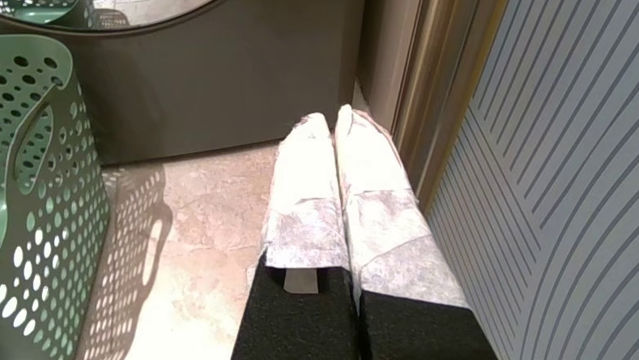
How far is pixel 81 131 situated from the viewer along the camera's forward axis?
0.639 metres

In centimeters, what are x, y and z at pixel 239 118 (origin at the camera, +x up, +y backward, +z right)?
(10.1, -84.9, -13.1)

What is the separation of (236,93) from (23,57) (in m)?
0.298

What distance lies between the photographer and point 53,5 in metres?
0.610

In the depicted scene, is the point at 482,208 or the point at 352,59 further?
the point at 352,59

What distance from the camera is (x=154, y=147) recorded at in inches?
33.79

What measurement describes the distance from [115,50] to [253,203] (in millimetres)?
324

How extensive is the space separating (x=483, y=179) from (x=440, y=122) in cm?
6.1

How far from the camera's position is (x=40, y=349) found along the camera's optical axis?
0.589 metres

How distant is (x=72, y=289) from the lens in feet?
2.175

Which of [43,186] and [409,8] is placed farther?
[409,8]

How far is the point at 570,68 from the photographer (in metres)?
0.286

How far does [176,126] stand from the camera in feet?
2.721

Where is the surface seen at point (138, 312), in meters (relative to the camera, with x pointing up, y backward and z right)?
(-0.189, -0.745, -0.259)

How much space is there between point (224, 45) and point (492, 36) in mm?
455

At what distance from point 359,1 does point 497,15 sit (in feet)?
1.394

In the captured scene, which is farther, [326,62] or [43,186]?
[326,62]

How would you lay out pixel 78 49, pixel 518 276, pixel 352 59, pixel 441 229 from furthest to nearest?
pixel 352 59, pixel 78 49, pixel 441 229, pixel 518 276

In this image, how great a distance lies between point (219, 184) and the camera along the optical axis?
0.882 meters

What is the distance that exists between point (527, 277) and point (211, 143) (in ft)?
2.037

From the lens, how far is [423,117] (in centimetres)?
45.1

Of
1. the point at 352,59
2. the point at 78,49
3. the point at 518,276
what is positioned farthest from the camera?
the point at 352,59

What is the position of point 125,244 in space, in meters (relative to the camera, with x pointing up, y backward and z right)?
(-0.101, -0.808, -0.304)
